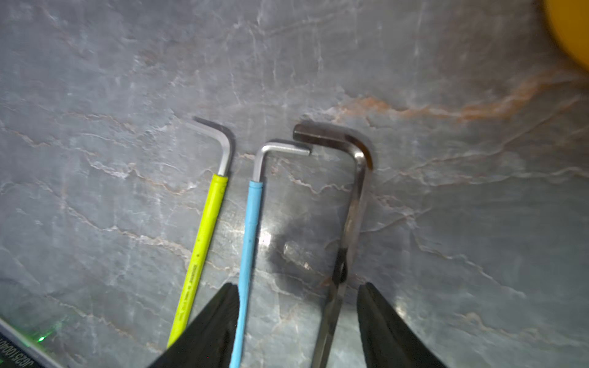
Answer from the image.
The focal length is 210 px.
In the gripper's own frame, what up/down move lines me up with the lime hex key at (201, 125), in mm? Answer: 61mm up
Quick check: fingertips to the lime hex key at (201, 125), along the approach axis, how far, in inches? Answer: 2.2in
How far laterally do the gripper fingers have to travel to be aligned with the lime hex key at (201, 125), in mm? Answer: 54mm to the left
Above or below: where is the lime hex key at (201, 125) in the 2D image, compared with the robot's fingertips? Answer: above
